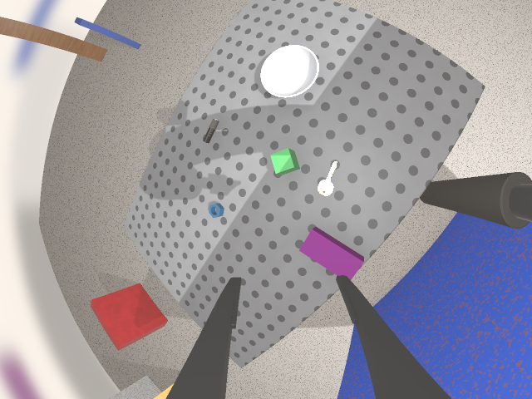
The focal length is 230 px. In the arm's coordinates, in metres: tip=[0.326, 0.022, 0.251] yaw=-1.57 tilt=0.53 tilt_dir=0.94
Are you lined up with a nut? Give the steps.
Nut: pixel (214, 212)
Spot straight below the gripper: (335, 227)
Error right in the picture ≈ -0.234 m
Error up in the picture ≈ 0.011 m
Picture right, in the arm's axes = (cos(yaw), sin(yaw)) = (cos(-1.57), sin(-1.57)) = (0.001, -1.000)
Picture up, in the arm's axes = (-sin(yaw), cos(yaw)) = (1.000, 0.001)
Move = error right × picture right + error up × picture up = -0.234 × (0.001, -1.000) + 0.011 × (1.000, 0.001) = (0.011, 0.234) m
Goal = tip + move = (0.326, 0.022) + (0.011, 0.234) = (0.337, 0.256) m
Length of the move = √(0.011² + 0.234²) = 0.234 m
Lined up (within 0.02 m)? 0.234 ≥ 0.02, so no
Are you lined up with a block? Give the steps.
Block: pixel (332, 253)
Spot straight below the gripper: (335, 227)
Error right in the picture ≈ 0.000 m
Error up in the picture ≈ -0.037 m
Picture right, in the arm's axes = (cos(yaw), sin(yaw)) = (cos(-1.57), sin(-1.57)) = (0.001, -1.000)
Picture up, in the arm's axes = (-sin(yaw), cos(yaw)) = (1.000, 0.001)
Move = error right × picture right + error up × picture up = 0.000 × (0.001, -1.000) + (-0.037) × (1.000, 0.001) = (-0.037, 0.000) m
Goal = tip + move = (0.326, 0.022) + (-0.037, 0.000) = (0.289, 0.022) m
Length of the move = √((-0.037)² + 0.000²) = 0.037 m
Lined up (within 0.02 m)? 0.037 ≥ 0.02, so no
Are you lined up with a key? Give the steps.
Key: pixel (327, 183)
Spot straight below the gripper: (335, 227)
Error right in the picture ≈ -0.015 m
Error up in the picture ≈ 0.069 m
Picture right, in the arm's axes = (cos(yaw), sin(yaw)) = (cos(-1.57), sin(-1.57)) = (0.001, -1.000)
Picture up, in the arm's axes = (-sin(yaw), cos(yaw)) = (1.000, 0.001)
Move = error right × picture right + error up × picture up = -0.015 × (0.001, -1.000) + 0.069 × (1.000, 0.001) = (0.069, 0.015) m
Goal = tip + move = (0.326, 0.022) + (0.069, 0.015) = (0.395, 0.037) m
Length of the move = √(0.069² + 0.015²) = 0.071 m
Lined up (within 0.02 m)? 0.071 ≥ 0.02, so no
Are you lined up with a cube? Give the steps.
Cube: pixel (284, 161)
Spot straight below the gripper: (335, 227)
Error right in the picture ≈ -0.078 m
Error up in the picture ≈ 0.101 m
Picture right, in the arm's axes = (cos(yaw), sin(yaw)) = (cos(-1.57), sin(-1.57)) = (0.001, -1.000)
Picture up, in the arm's axes = (-sin(yaw), cos(yaw)) = (1.000, 0.001)
Move = error right × picture right + error up × picture up = -0.078 × (0.001, -1.000) + 0.101 × (1.000, 0.001) = (0.101, 0.078) m
Goal = tip + move = (0.326, 0.022) + (0.101, 0.078) = (0.427, 0.100) m
Length of the move = √(0.101² + 0.078²) = 0.128 m
Lined up (within 0.02 m)? 0.128 ≥ 0.02, so no
